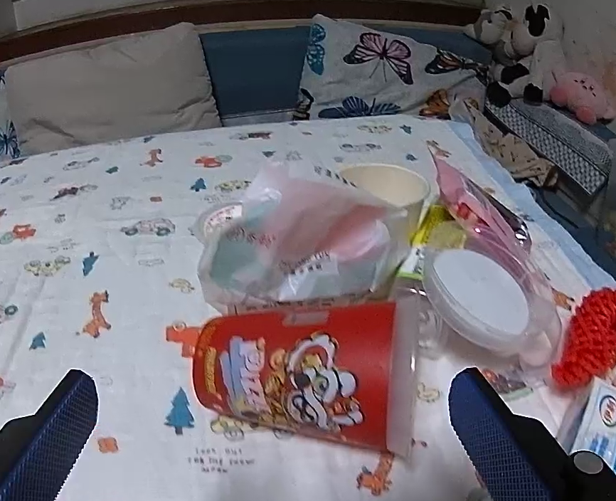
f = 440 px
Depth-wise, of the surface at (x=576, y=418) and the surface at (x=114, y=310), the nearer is the surface at (x=576, y=418).
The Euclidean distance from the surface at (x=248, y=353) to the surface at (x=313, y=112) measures 1.11 m.
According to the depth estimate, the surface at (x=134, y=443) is 0.22 m from the camera.
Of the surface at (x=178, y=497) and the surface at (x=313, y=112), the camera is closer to the surface at (x=178, y=497).
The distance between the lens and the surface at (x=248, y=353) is 0.21 m.
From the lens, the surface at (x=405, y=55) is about 1.20 m away.
